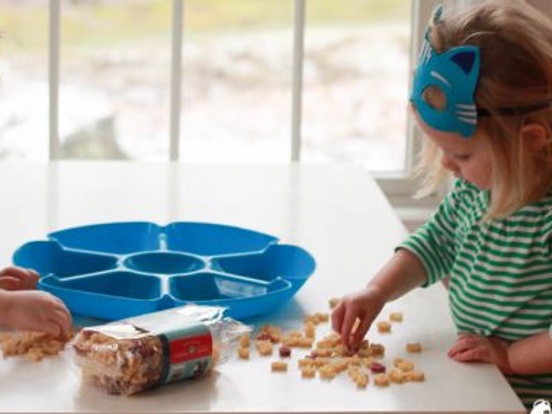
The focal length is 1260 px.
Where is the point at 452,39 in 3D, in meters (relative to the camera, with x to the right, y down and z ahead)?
(0.21, -0.20, 1.52)

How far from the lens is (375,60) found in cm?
325

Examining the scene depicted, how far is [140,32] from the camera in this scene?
10.3 feet

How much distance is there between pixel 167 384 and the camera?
1372mm

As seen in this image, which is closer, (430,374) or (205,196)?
(430,374)

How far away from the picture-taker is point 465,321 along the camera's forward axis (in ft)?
5.34

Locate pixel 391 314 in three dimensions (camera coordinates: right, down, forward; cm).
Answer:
(15, 14, 165)

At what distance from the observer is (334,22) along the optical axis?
10.4ft

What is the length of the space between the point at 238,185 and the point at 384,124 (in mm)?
946

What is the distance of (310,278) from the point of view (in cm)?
180

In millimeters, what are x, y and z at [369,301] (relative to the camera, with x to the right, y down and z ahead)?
(117, 118, 1584)

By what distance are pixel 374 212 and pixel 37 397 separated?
1040mm

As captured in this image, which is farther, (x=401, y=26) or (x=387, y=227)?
(x=401, y=26)

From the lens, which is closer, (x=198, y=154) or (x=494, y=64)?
(x=494, y=64)

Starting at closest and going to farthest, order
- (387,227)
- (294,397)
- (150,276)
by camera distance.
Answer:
1. (294,397)
2. (150,276)
3. (387,227)

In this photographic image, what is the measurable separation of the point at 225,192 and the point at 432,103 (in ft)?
2.99

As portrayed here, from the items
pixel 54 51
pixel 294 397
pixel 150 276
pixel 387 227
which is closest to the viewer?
pixel 294 397

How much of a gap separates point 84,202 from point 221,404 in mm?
986

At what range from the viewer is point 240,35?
3188 mm

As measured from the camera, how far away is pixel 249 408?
131cm

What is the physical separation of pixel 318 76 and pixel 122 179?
918 mm

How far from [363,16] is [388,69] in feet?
0.56

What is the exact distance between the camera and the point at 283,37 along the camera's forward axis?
10.4 feet
